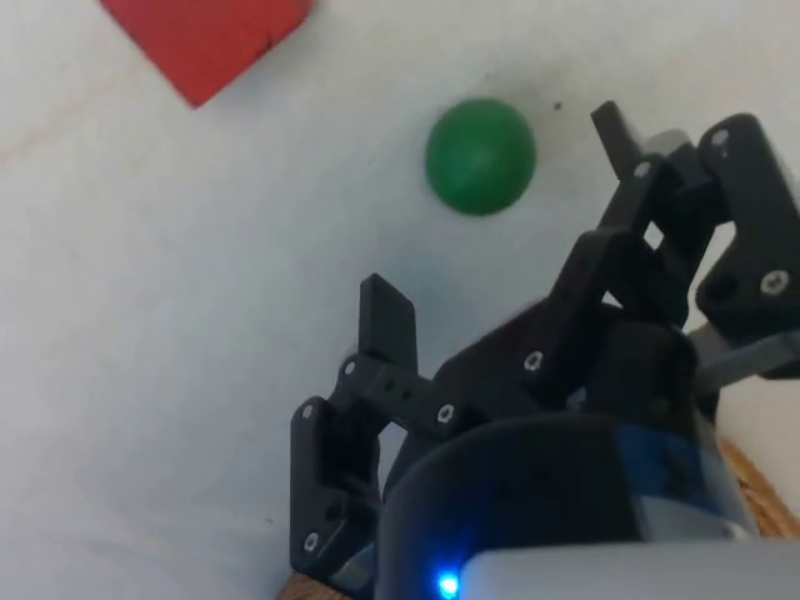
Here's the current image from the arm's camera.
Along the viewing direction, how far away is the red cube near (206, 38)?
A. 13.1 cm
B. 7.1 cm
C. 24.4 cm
C
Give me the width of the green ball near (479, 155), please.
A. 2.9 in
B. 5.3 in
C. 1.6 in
C
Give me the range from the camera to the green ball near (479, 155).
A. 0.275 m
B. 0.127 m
A
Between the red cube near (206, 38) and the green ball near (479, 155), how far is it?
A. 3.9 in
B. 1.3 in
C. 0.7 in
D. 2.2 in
A
